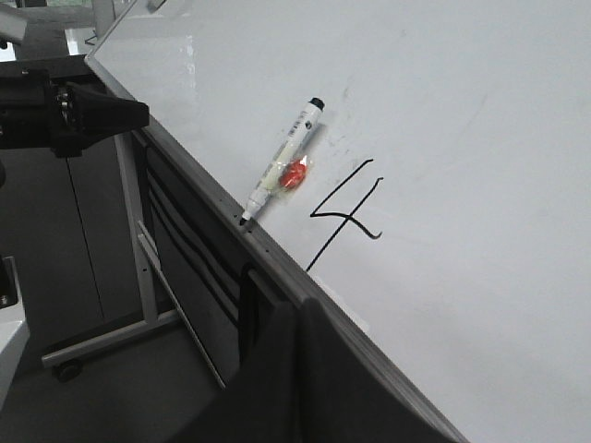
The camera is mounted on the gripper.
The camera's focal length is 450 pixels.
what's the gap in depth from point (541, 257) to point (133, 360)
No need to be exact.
About 1.06 m

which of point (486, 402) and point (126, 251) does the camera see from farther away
Point (126, 251)

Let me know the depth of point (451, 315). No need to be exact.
About 0.28 m

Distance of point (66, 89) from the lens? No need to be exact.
About 0.39 m

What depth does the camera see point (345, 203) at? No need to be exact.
About 0.36 m

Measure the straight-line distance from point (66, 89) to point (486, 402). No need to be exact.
About 0.39 m

